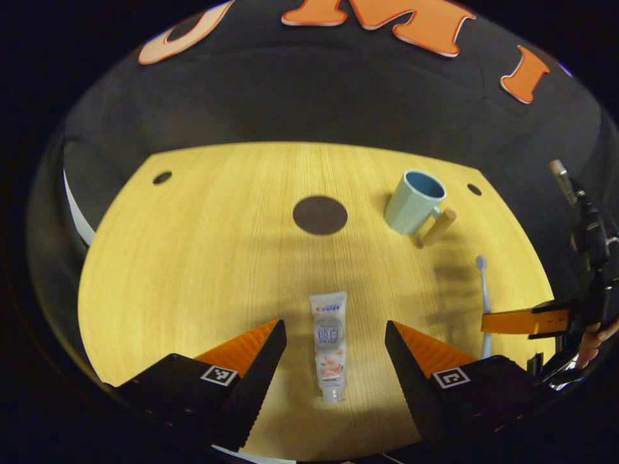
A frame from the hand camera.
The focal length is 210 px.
Q: Is the gap between the camera and the coaster at pixel (319,214) smaller than 50 centimetres? (yes/no)
A: Yes
Q: Checking: how far is the cup at pixel (412,201) from my camera right now? Tell me briefly.
A: Approximately 25.5 centimetres.
Q: Compute the depth of the point at (227,276) in camera coordinates. Tell me briefly.
A: Estimated at 25.1 centimetres.
